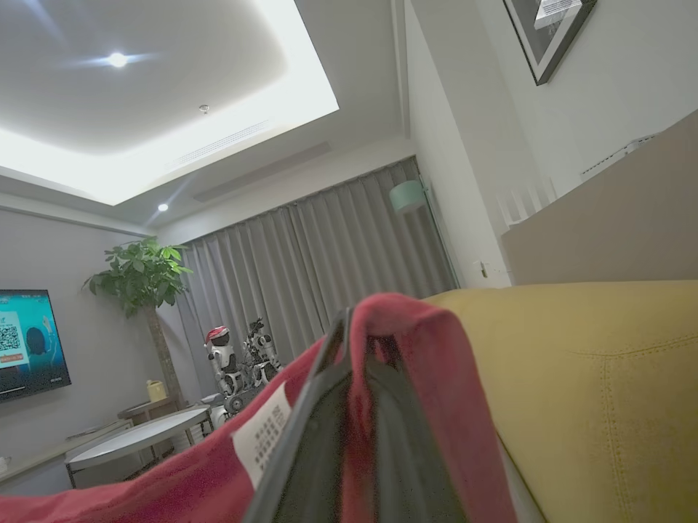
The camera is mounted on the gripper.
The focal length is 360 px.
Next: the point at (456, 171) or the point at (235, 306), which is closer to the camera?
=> The point at (456, 171).
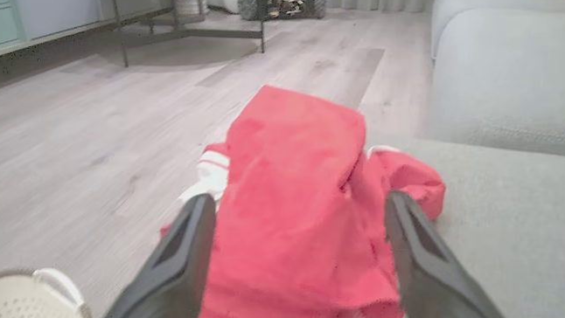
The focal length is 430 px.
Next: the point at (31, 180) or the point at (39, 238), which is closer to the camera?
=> The point at (39, 238).
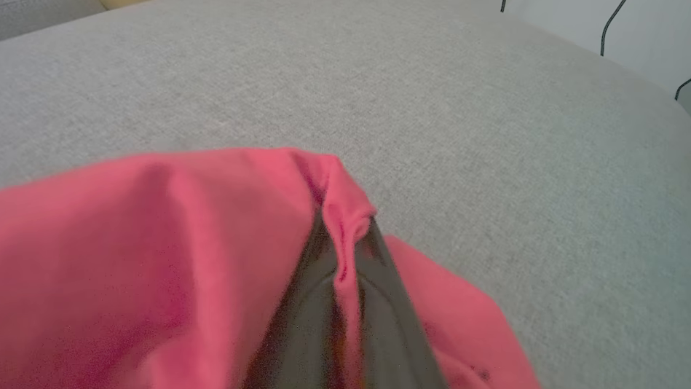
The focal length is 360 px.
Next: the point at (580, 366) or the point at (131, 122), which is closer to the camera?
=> The point at (580, 366).
